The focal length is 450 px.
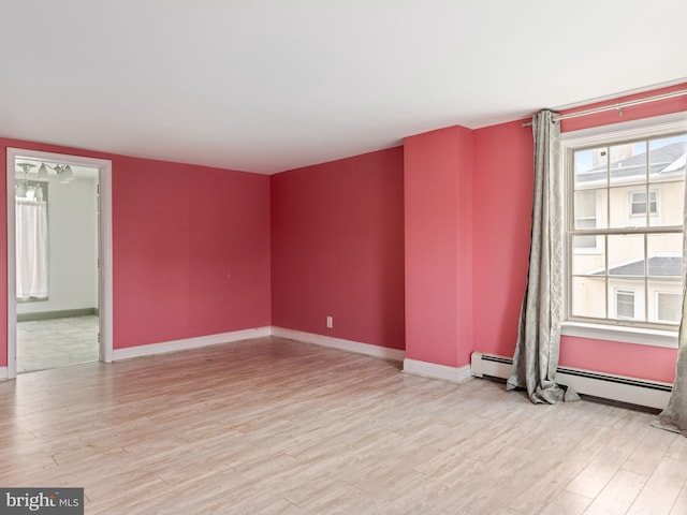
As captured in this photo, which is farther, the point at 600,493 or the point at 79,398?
the point at 79,398

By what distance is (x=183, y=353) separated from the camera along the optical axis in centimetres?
558

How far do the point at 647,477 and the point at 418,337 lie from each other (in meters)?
2.30

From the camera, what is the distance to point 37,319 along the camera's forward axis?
8.09m

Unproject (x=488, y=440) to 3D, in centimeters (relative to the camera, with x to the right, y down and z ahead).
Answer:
(95, 120, 296)

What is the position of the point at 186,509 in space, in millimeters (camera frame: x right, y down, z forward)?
(-760, 1217, 2193)

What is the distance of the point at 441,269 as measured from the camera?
4.34 metres

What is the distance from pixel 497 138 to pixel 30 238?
26.0 feet

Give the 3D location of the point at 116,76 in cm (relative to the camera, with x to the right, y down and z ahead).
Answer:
(-148, -118, 296)

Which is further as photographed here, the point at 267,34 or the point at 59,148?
the point at 59,148

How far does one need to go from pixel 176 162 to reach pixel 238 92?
2790 mm

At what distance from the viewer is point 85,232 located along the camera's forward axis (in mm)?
8602

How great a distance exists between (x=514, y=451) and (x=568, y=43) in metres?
2.43

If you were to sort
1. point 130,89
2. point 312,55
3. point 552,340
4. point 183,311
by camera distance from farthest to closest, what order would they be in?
point 183,311 → point 552,340 → point 130,89 → point 312,55

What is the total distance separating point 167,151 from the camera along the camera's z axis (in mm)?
5188

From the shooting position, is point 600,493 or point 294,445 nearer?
point 600,493

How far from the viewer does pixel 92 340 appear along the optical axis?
6441 mm

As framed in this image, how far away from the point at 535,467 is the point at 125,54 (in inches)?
132

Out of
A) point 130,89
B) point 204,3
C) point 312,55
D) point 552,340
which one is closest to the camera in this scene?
point 204,3

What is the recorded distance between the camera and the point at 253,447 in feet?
9.45

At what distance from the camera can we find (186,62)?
2773 mm

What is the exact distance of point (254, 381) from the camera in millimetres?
4367

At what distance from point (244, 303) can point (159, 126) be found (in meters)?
2.98
